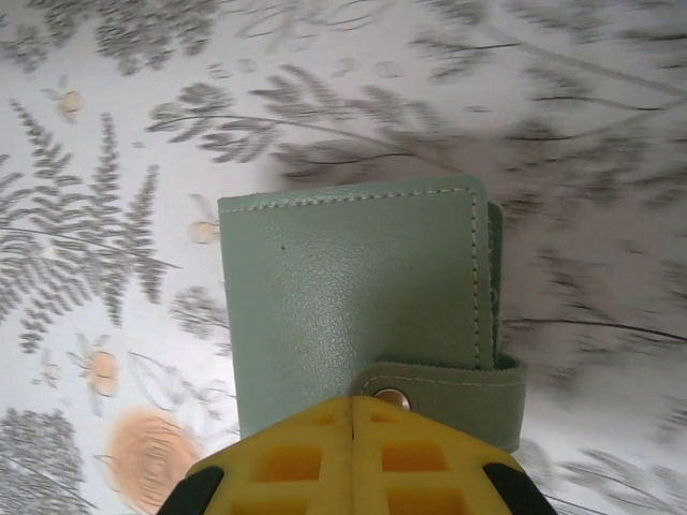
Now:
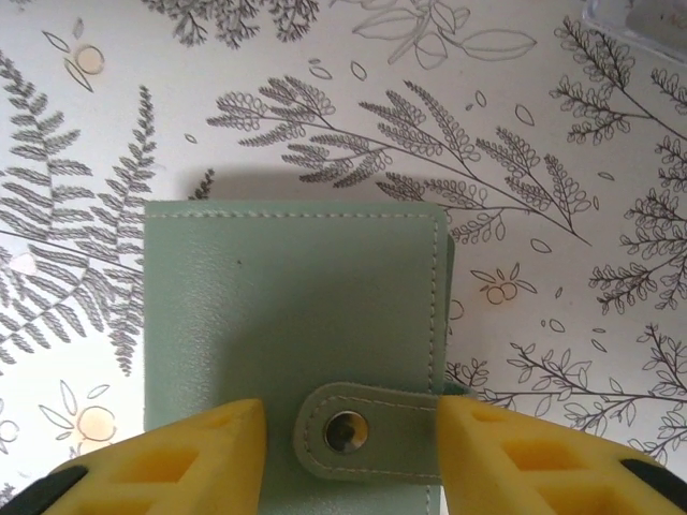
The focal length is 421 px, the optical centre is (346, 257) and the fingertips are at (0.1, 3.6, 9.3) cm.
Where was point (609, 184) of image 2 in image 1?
[481, 115]
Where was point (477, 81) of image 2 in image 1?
[343, 49]
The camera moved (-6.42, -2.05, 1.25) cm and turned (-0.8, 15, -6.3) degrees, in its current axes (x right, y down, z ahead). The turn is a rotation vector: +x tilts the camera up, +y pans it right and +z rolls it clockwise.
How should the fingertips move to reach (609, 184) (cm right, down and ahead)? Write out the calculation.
In image 1: (481, 115)
Lens distortion: small
With the camera's turn undone = (481, 115) rotated by (0.8, -15, 6.3) degrees = (381, 125)
Disparity in x = 381 - 609 = -228 px
Pixels from centre = 381 - 346 = 35 px
Depth = (focal length * move right - pixels from centre * move ahead) / disparity = (421 * (-6.42) - 35 * 1.25) / (-228) = (-2702.82 - 43.75) / (-228) = -2746.57 / (-228) = 12.0 cm
Right of the camera = (x - centre x) * depth / focal length = (609 - 346) * 12.0 / 421 = 7.5 cm
Down from the camera = (y - centre y) * depth / focal length = (184 - 257) * 12.0 / 421 = -2.1 cm
From the fingertips = (right, down, depth) - fingertips = (7.5, -2.1, 12.0) - (0.1, 3.6, 9.3) = (7.4, -5.7, 2.7) cm
Between the fingers? no
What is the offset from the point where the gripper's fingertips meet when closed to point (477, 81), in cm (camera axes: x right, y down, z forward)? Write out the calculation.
In image 1: (343, 49)
Lens distortion: small
With the camera's turn undone = (343, 49) rotated by (0.8, -15, 6.3) degrees = (254, 30)
Disparity in x = 254 - 477 = -223 px
Pixels from centre = 254 - 346 = -92 px
Depth = (focal length * move right - pixels from centre * move ahead) / disparity = (421 * (-6.42) - (-92) * 1.25) / (-223) = (-2702.82 - (-115)) / (-223) = -2587.82 / (-223) = 11.6 cm
Right of the camera = (x - centre x) * depth / focal length = (477 - 346) * 11.6 / 421 = 3.6 cm
Down from the camera = (y - centre y) * depth / focal length = (81 - 257) * 11.6 / 421 = -4.8 cm
From the fingertips = (right, down, depth) - fingertips = (3.6, -4.8, 11.6) - (0.1, 3.6, 9.3) = (3.5, -8.4, 2.3) cm
Between the fingers? no
